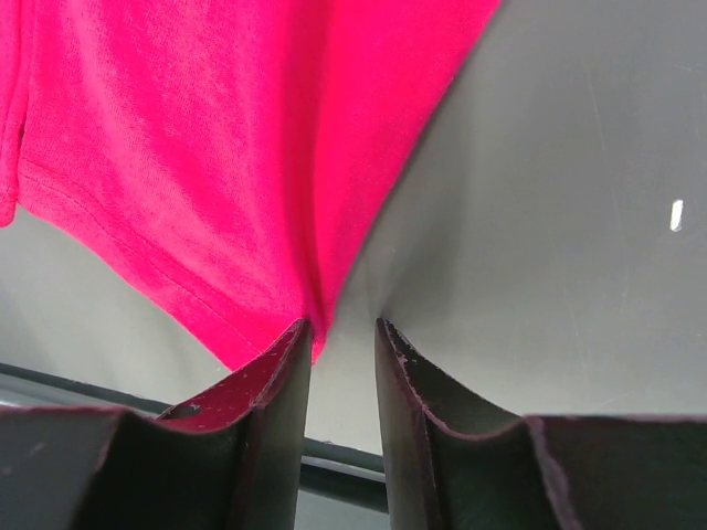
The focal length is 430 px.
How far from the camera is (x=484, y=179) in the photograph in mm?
114

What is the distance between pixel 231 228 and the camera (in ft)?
0.452

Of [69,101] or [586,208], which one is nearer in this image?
[586,208]

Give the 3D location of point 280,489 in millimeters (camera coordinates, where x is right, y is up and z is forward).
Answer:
(-14, -42, 82)

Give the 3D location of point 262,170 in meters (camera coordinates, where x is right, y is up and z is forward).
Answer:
(-0.026, 0.027, 0.121)

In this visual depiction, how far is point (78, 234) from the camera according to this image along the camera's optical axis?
17.0 centimetres

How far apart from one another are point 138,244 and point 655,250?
16.5 centimetres

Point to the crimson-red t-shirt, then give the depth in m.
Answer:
[221, 144], 0.126 m

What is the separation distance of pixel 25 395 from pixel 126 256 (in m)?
0.176

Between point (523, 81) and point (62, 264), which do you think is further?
point (62, 264)

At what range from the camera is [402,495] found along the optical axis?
76 mm

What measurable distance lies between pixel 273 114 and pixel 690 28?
0.093 metres

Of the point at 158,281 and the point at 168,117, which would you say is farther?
the point at 158,281

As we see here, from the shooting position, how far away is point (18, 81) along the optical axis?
142 mm

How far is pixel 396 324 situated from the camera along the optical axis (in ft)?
0.486

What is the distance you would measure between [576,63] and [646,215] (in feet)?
0.136

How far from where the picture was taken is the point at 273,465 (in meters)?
0.073

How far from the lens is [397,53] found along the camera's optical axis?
10.0 centimetres
